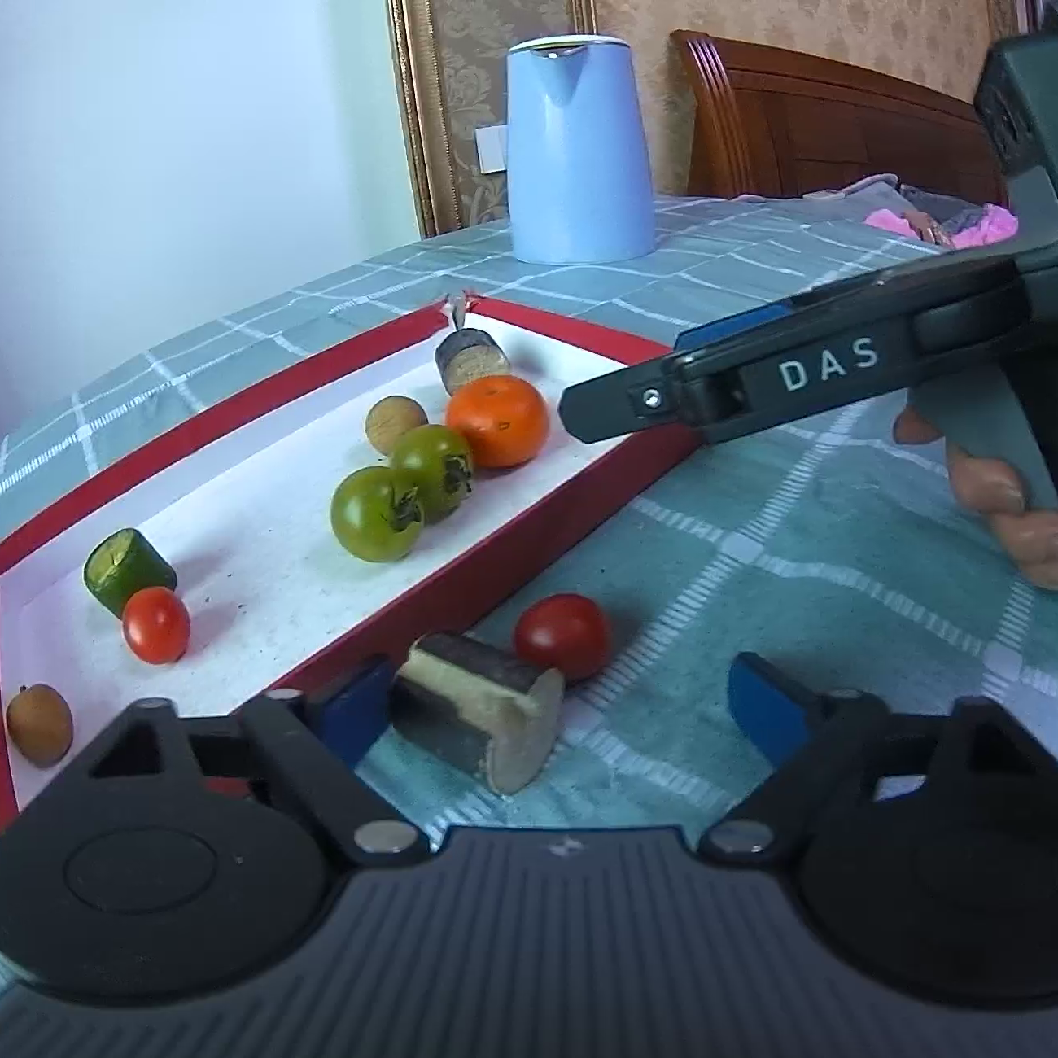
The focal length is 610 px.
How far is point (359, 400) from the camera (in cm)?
32.6
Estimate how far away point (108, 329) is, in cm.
82.7
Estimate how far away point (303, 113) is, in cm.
82.9
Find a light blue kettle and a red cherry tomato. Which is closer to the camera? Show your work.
Light blue kettle: at (574, 152), depth ~ 48.8 cm
Red cherry tomato: at (561, 633), depth ~ 16.4 cm
Compare the depths: 16.4 < 48.8
Closer: red cherry tomato
